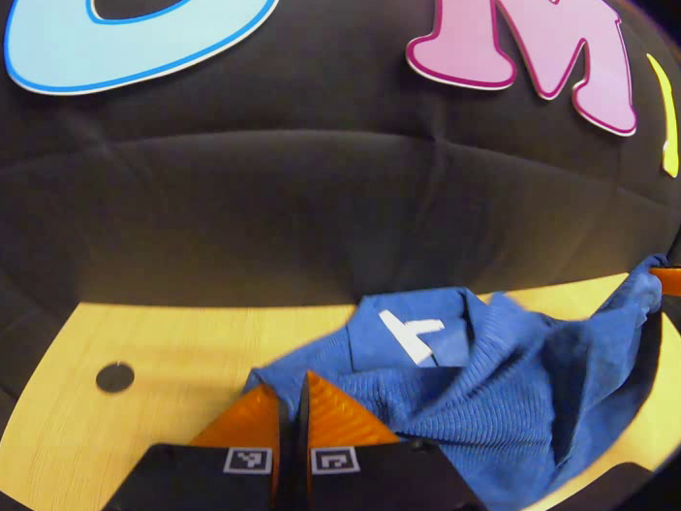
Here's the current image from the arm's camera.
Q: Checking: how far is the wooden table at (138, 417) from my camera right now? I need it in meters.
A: That's 0.233 m.
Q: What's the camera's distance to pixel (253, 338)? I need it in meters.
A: Roughly 0.349 m from the viewpoint.
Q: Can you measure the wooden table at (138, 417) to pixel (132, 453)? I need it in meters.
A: They're about 0.051 m apart.
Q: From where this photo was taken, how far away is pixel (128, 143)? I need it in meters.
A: Close to 0.196 m.
